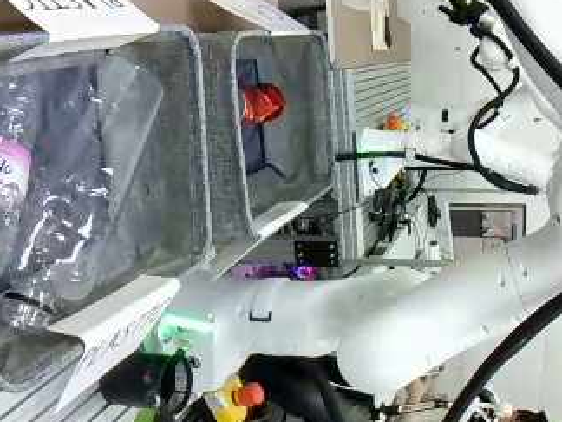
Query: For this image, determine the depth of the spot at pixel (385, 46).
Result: 90 inches
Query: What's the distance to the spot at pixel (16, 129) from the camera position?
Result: 19 inches
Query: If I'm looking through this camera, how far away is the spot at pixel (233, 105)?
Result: 25 inches
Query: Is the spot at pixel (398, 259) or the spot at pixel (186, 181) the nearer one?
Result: The spot at pixel (186, 181)
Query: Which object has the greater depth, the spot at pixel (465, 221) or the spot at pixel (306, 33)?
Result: The spot at pixel (465, 221)
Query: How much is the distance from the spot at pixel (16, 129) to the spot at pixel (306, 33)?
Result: 16 inches
